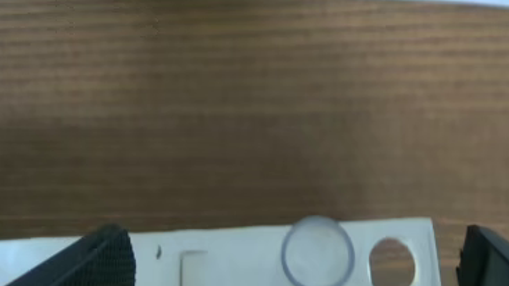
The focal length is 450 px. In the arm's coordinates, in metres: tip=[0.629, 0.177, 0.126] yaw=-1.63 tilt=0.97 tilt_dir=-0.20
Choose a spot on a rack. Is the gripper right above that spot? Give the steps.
Rack: at (269, 275)
Spot straight below the gripper: (280, 257)
Gap right in the image ≈ -0.003 m
Gap up in the image ≈ -0.005 m
Image right, in the arm's axes = (cos(yaw), sin(yaw)) = (cos(-1.63), sin(-1.63)) = (-0.059, -0.998)
Image up, in the arm's axes = (-sin(yaw), cos(yaw)) = (0.998, -0.059)
Move = gap right · image right + gap up · image up = -0.003 · (-0.059, -0.998) + (-0.005) · (0.998, -0.059) = (-0.005, 0.003) m
Target = tip + move = (0.629, 0.177) + (-0.005, 0.003) = (0.624, 0.180) m
Length of the move = √((-0.005)² + 0.003²) = 0.006 m
Lined up (within 0.02 m)? 0.006 < 0.02, so yes
